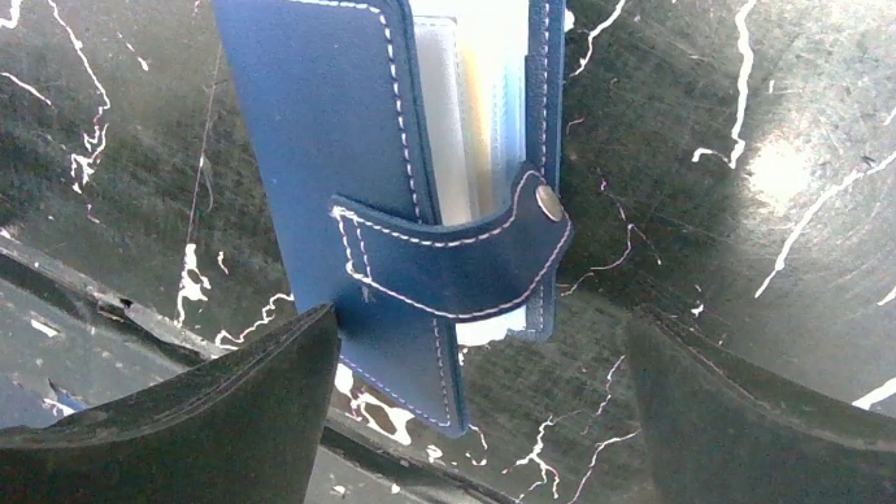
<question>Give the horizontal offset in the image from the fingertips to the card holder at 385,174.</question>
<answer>left: 12 mm</answer>
